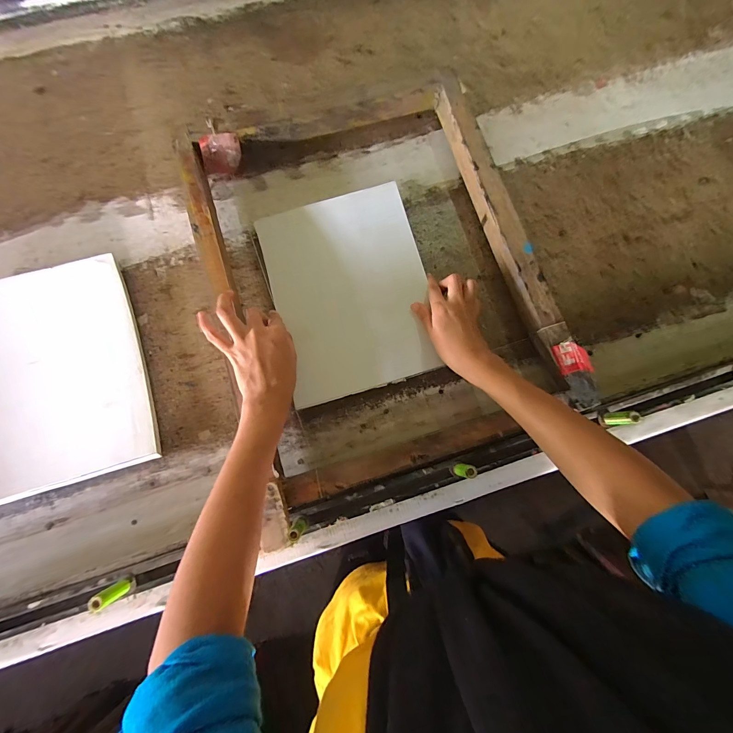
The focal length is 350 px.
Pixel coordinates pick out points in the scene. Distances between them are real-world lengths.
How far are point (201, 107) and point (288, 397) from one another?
19.21 inches

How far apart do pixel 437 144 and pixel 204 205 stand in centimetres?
34.6

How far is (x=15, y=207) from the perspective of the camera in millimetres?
495

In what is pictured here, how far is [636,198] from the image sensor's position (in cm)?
51.8

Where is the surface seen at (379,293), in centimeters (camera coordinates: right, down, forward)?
(1.7, -9.6, 45.7)

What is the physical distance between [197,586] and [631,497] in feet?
1.184

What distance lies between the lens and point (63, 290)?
0.440m

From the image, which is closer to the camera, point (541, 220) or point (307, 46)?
point (541, 220)

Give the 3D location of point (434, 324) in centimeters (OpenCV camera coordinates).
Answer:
(8.2, -5.0, 42.0)

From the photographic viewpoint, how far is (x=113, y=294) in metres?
0.441

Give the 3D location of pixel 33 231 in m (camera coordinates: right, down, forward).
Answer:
(-0.460, -0.186, 0.481)

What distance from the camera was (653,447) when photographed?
135.9cm

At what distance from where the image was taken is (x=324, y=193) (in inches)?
19.79

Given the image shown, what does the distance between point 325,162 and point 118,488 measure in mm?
519

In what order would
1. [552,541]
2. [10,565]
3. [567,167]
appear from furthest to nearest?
[552,541] → [567,167] → [10,565]

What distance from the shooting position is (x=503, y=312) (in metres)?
0.473

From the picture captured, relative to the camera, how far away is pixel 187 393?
1.454 feet

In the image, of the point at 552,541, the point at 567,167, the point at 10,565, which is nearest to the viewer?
the point at 10,565

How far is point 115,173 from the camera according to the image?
0.510m

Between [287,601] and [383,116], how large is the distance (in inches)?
53.16

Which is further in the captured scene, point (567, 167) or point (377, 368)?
point (567, 167)

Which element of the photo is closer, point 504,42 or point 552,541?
point 504,42

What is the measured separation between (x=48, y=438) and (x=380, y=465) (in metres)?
0.397
